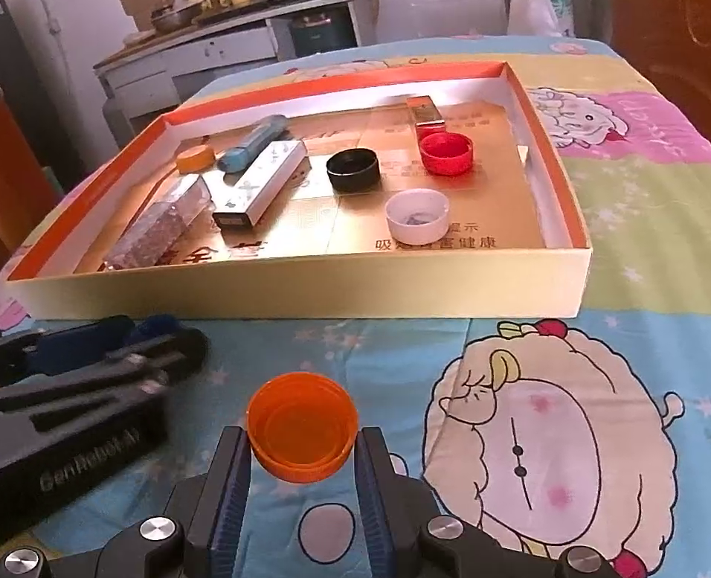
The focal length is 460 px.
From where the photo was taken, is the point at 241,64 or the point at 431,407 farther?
the point at 241,64

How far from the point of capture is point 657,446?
0.118 meters

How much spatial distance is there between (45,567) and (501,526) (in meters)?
0.114

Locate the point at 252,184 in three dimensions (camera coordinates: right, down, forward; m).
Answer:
(-0.058, -0.060, 0.253)

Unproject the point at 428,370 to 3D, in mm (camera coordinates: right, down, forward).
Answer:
(26, 28, 158)

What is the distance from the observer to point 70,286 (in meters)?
0.198

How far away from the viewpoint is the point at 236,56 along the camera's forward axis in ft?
5.257

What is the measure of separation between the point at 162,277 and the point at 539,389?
0.507 feet

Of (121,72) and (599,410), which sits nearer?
(599,410)

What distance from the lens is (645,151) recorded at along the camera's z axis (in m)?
0.246

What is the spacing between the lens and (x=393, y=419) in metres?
0.146

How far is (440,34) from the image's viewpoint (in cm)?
183.0

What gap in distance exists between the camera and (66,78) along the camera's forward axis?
2.207 metres

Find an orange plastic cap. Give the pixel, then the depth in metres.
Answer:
(303, 436), 0.117 metres

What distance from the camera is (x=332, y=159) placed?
0.842ft

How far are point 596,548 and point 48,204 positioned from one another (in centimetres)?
46.0

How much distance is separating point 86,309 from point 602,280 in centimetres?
24.8

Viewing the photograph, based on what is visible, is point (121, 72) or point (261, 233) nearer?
point (261, 233)
